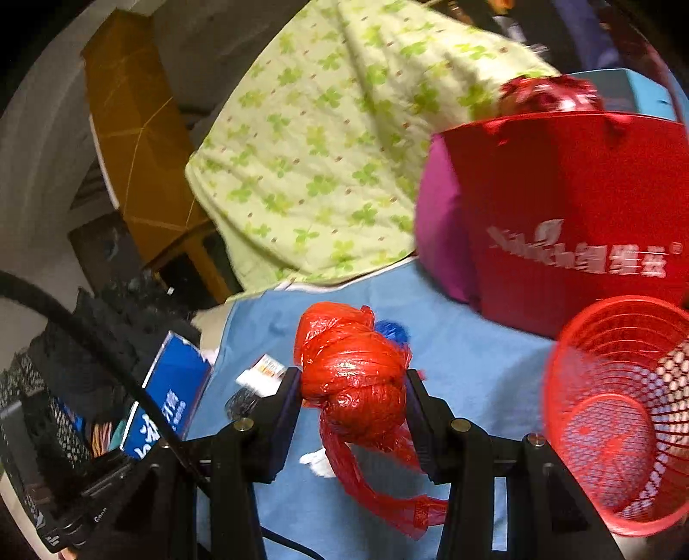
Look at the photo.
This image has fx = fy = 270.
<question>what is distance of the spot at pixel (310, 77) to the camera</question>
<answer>It's 79.0cm away.</answer>
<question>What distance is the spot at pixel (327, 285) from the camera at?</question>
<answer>Looks like 91.2cm.</answer>
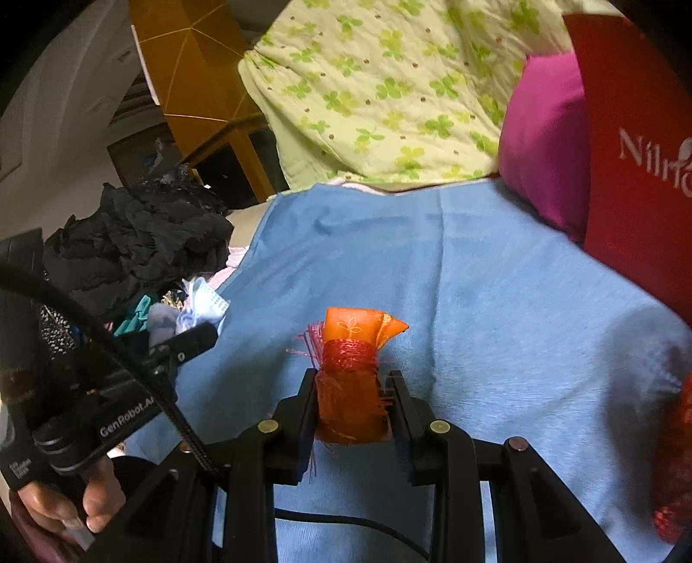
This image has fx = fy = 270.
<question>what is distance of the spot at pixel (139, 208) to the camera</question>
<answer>It's 53.7cm away.</answer>
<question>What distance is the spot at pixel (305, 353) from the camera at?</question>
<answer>Looks like 32.2cm.</answer>
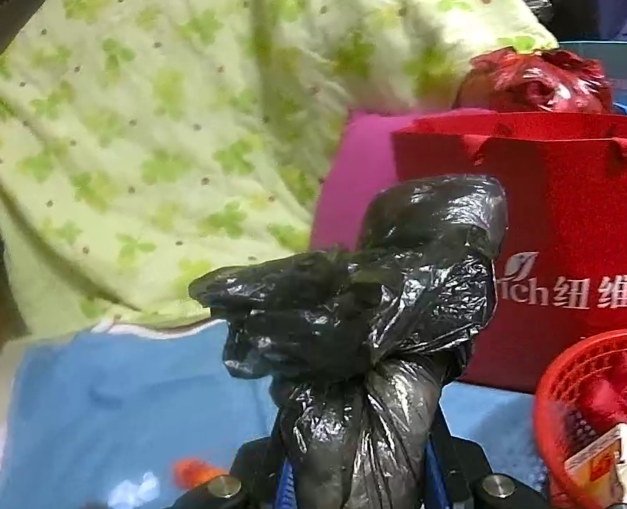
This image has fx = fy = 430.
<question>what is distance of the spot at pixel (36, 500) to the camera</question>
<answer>It's 46.5cm away.</answer>
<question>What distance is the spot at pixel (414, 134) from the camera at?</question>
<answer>Looks like 40.6cm.</answer>
